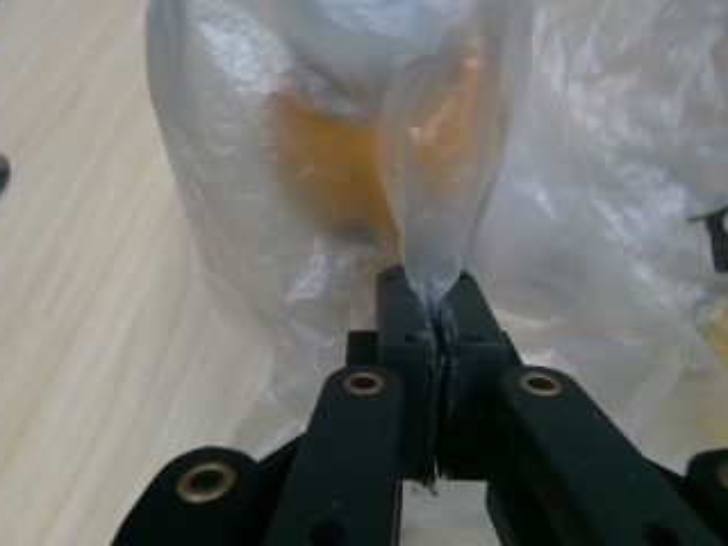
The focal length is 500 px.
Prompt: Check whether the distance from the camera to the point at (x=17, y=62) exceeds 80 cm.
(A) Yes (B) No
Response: B

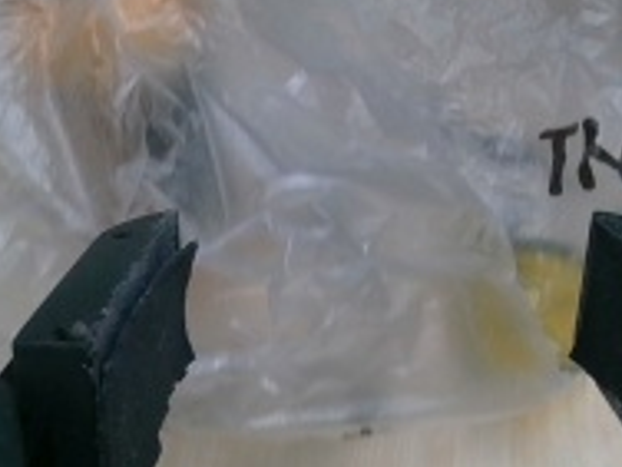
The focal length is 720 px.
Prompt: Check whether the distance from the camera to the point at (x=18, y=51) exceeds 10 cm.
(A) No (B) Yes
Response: B

